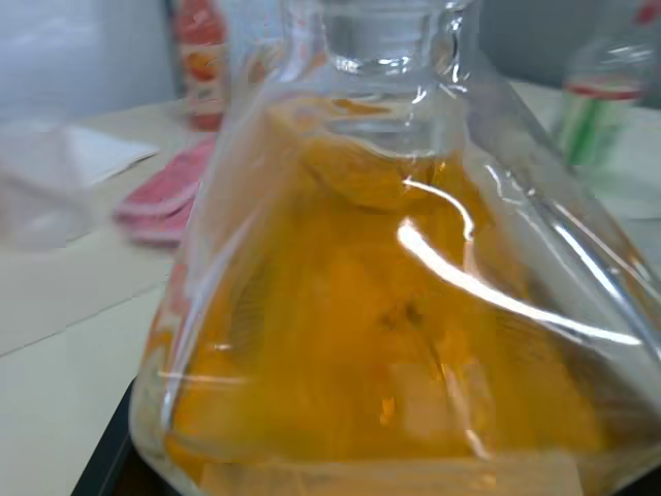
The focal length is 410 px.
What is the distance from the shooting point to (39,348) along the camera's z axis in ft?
0.79

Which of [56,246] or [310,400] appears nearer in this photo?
[310,400]

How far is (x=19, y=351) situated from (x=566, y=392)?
280 mm

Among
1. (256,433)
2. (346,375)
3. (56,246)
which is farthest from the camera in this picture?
(56,246)

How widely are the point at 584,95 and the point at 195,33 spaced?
0.41m

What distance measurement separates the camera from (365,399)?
0.288 feet

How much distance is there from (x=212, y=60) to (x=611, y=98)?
41.9 cm

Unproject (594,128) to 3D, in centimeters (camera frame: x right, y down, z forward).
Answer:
(25.6, -11.3, 38.3)

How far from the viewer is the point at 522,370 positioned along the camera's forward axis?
0.330 feet

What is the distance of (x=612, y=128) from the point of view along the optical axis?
0.38m

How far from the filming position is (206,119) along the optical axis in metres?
0.51

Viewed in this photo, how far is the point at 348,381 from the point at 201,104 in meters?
0.48

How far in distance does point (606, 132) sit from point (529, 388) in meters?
0.39

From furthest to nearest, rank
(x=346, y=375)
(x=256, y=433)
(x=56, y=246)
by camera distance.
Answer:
(x=56, y=246)
(x=346, y=375)
(x=256, y=433)

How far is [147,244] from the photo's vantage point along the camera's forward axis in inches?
12.83

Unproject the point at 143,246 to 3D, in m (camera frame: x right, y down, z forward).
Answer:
(-0.147, 0.000, 0.325)

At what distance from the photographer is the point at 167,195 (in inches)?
13.05

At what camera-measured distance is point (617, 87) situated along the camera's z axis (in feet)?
1.18

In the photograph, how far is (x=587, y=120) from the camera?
0.38m

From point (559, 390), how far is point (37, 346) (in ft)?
0.89

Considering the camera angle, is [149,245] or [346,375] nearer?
[346,375]

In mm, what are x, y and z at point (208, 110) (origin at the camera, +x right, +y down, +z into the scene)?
(-148, -169, 505)
